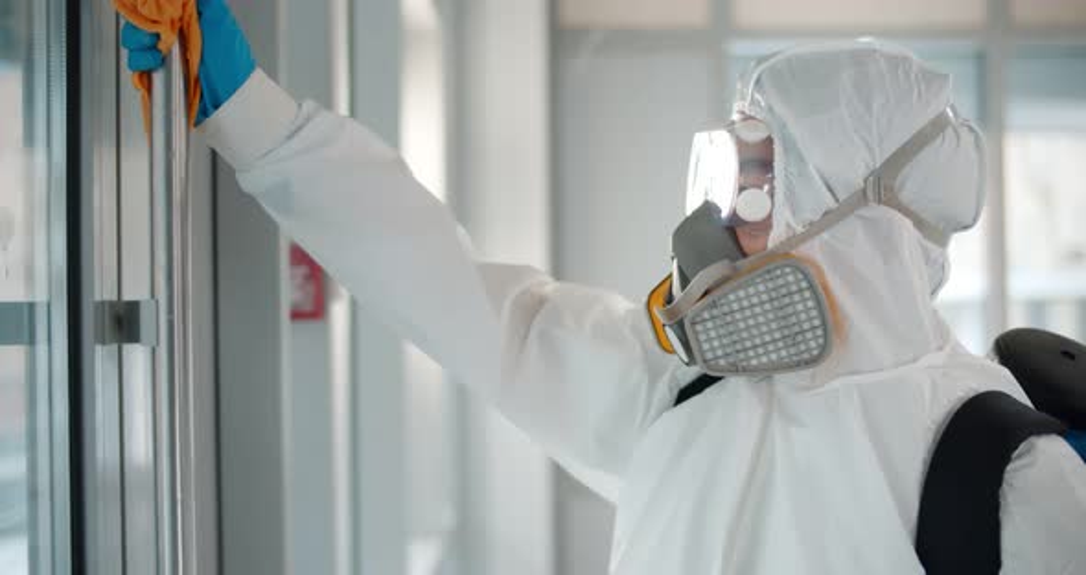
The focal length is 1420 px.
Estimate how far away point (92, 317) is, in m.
1.563
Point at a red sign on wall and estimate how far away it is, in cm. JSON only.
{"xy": [306, 286], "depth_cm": 234.0}
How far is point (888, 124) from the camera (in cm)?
178.9
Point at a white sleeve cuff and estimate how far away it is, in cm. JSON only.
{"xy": [251, 122], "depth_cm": 166.7}
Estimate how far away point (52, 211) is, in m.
1.526
